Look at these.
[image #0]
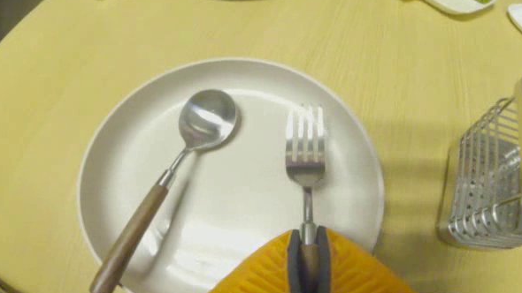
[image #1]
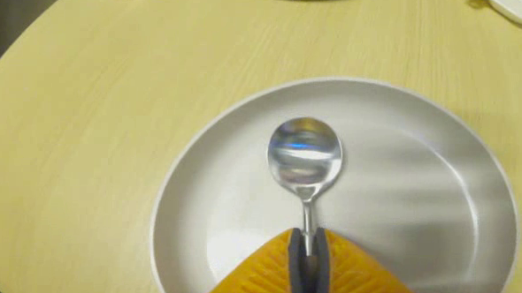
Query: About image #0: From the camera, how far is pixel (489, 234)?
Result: roughly 5.0 inches
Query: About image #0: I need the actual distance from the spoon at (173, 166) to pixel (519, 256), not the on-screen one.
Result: roughly 11.6 inches
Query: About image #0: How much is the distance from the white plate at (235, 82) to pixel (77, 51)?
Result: roughly 10.1 inches
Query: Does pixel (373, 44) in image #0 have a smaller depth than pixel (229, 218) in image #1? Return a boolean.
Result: false
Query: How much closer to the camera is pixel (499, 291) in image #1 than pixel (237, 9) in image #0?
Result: 8.0 inches
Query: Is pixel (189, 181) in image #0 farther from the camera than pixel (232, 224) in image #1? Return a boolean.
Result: true
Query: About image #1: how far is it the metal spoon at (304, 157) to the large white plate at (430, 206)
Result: roughly 3.5 inches
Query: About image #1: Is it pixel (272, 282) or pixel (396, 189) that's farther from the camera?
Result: pixel (396, 189)
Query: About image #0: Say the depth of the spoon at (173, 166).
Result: roughly 8.1 inches
